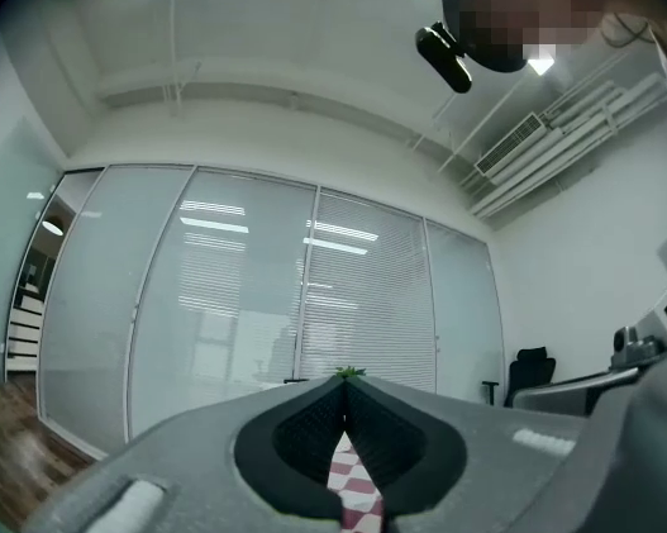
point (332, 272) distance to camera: 136cm
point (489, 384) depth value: 127cm
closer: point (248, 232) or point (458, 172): point (248, 232)
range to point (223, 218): 130cm
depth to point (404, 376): 119cm
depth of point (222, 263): 118cm
